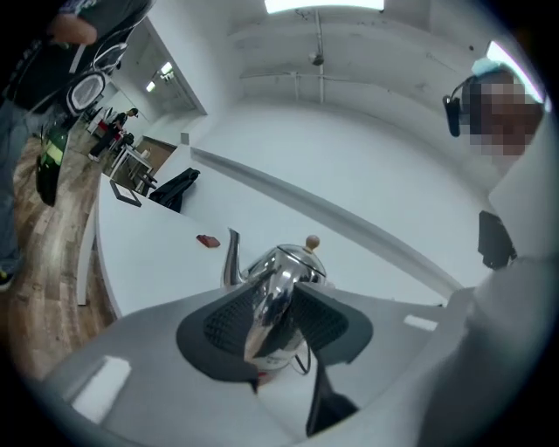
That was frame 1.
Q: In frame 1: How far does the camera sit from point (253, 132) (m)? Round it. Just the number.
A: 1.6
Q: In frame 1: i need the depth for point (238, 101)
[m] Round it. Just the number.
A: 2.1
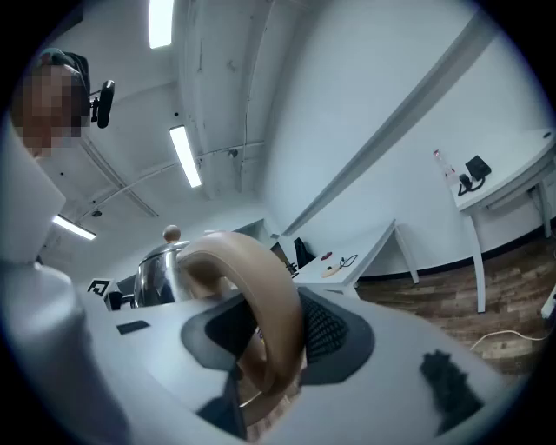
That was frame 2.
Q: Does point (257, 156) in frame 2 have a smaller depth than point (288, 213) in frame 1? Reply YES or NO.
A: NO
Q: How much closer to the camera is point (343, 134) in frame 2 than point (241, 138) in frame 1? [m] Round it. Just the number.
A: 0.5
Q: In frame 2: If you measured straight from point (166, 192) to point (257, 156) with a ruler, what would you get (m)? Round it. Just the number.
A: 2.4
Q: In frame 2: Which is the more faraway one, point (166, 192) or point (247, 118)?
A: point (166, 192)
